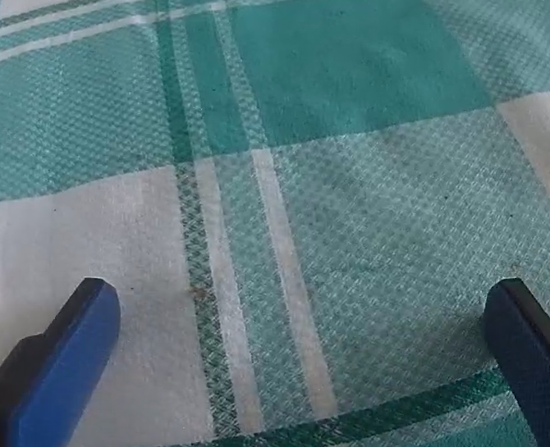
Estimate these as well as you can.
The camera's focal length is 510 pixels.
Input: Which is nearer to the camera, would you say: the surface at 173,312 or the surface at 150,92?
Output: surface at 173,312
Input: Which is nearer to the camera, would you say: the surface at 58,239 or the surface at 144,404?
Output: surface at 144,404
Input: Which is nearer to the camera, would you say: the surface at 533,238 or the surface at 143,53?
Output: surface at 533,238
Input: Need depth of the surface at 188,375 from the camera. (in millimeters) Roughly is fine. Digits only.
Output: 114
Input: how far the surface at 173,312 from the surface at 533,238
(in millimeters) Roughly is fine. Digits only.
Output: 95
Input: I want to know how far the surface at 150,92 is from the surface at 144,404. (in millimeters) Roughly is fine. Digits only.
Output: 98
